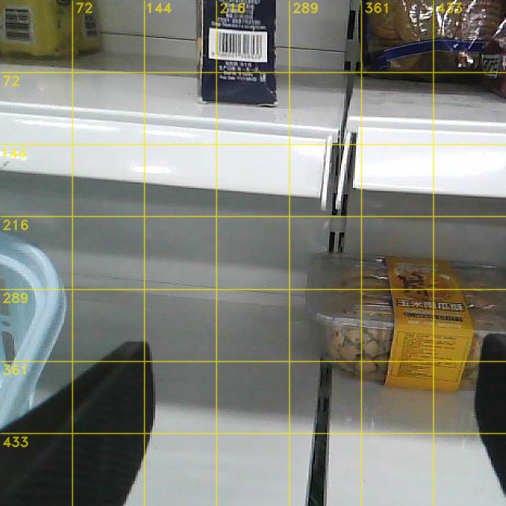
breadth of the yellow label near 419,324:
73 millimetres
